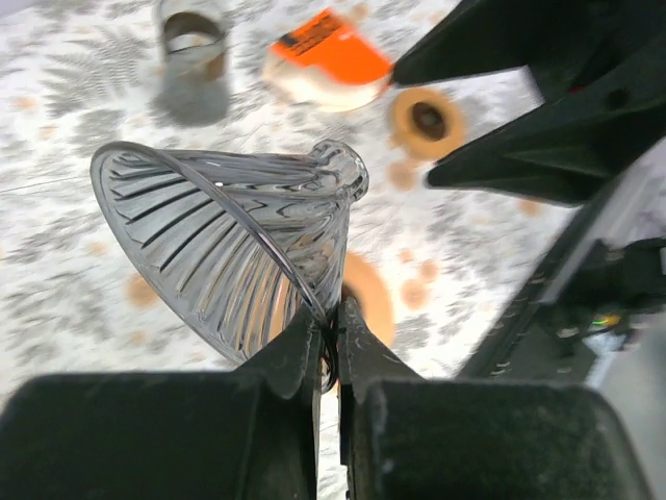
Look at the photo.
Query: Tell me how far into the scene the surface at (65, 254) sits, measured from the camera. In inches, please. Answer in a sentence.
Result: The distance between the lens and the surface at (65, 254) is 17.1 in.
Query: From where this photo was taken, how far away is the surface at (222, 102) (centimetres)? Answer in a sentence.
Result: The distance from the camera to the surface at (222, 102) is 51.0 cm.
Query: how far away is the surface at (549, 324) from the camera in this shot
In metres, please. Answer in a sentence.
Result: From where the picture was taken, the surface at (549, 324) is about 0.584 m away.
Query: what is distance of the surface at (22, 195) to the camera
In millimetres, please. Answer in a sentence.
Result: The distance from the camera to the surface at (22, 195) is 438 mm.
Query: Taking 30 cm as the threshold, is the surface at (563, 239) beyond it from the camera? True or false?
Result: True
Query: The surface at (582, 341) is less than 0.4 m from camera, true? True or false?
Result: False
